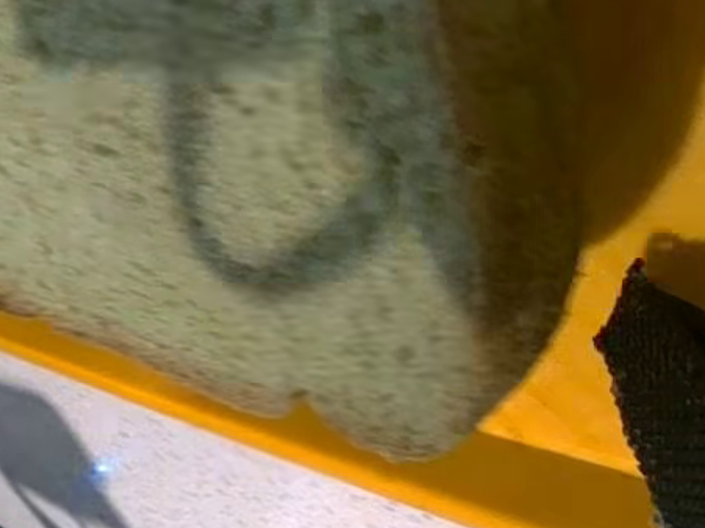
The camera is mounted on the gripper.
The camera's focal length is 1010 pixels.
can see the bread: yes
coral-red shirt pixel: not visible
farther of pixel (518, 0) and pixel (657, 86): pixel (657, 86)
